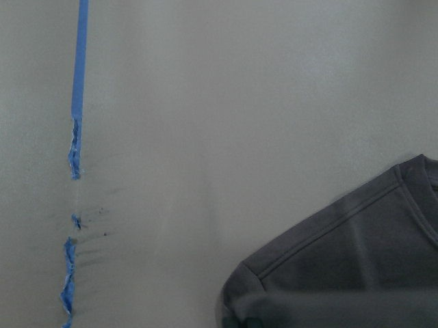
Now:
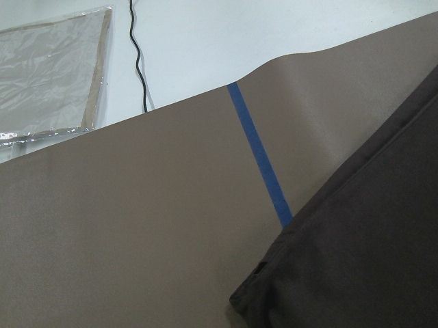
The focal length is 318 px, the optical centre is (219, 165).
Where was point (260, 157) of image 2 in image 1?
[83, 18]
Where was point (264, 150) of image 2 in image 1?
[89, 13]
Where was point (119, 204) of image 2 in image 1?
out of view
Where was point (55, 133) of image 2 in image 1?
out of view
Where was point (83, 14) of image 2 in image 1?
out of view
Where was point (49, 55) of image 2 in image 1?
out of view
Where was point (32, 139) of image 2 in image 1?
out of view
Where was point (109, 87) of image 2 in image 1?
out of view
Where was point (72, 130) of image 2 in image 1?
out of view
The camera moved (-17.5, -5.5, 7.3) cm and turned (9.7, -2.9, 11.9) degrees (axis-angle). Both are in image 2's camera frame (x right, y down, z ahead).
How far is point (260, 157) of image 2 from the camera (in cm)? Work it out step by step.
In image 1: (83, 18)
Lens distortion: small
With the camera's turn undone = (83, 18) rotated by (-9.7, 2.9, -11.9) degrees = (88, 108)
Shift in x = 88 − 260 = -172 px
Pixels from centre = 88 − 219 = -131 px
Depth = (focal length × move right − pixels from centre × move ahead) ÷ shift = (318 × (-17.5) − (-131) × 7.3) ÷ (-172) = (-5565 − (-956.3)) ÷ (-172) = -4608.7 ÷ (-172) = 26.8 cm
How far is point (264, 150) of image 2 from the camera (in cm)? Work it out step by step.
In image 1: (89, 13)
Lens distortion: small
With the camera's turn undone = (89, 13) rotated by (-9.7, 2.9, -11.9) degrees = (93, 102)
Shift in x = 93 − 264 = -171 px
Pixels from centre = 93 − 219 = -126 px
Depth = (focal length × move right − pixels from centre × move ahead) ÷ shift = (318 × (-17.5) − (-126) × 7.3) ÷ (-171) = (-5565 − (-919.8)) ÷ (-171) = -4645.2 ÷ (-171) = 27.2 cm
